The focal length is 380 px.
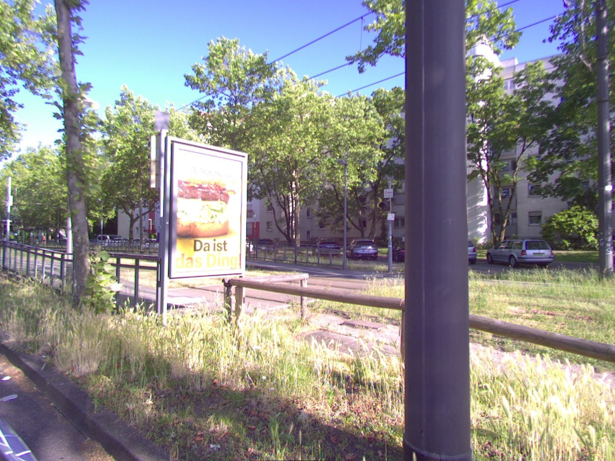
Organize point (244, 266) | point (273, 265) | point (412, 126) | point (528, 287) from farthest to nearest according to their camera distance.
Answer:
point (273, 265) > point (528, 287) > point (244, 266) > point (412, 126)

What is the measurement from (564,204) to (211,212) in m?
40.7

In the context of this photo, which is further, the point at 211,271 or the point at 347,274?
the point at 347,274

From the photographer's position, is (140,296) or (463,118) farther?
(140,296)

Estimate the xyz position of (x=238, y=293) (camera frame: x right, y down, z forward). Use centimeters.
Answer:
(-175, 155, 967)

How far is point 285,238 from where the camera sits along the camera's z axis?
43882 millimetres

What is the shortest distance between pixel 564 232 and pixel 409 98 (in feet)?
139

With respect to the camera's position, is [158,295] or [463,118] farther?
[158,295]

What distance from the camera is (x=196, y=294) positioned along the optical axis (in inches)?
370

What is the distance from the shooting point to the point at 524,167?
3918 cm

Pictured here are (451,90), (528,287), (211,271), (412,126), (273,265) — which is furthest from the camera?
(273,265)

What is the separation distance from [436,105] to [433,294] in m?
8.09

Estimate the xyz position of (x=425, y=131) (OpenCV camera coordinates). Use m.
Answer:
(0.61, -0.49, 1.99)

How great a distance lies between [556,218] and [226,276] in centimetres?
3601

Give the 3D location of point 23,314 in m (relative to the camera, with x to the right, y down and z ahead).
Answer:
(-4.92, 1.42, 6.51)

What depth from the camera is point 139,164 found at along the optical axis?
30600 millimetres

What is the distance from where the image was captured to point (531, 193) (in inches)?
1680

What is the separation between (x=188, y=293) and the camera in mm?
9434

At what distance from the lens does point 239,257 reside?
20.2 ft

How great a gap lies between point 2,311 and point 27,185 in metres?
58.8

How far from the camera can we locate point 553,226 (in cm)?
3331

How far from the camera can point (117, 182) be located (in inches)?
1415

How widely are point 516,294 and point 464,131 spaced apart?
28.9 feet
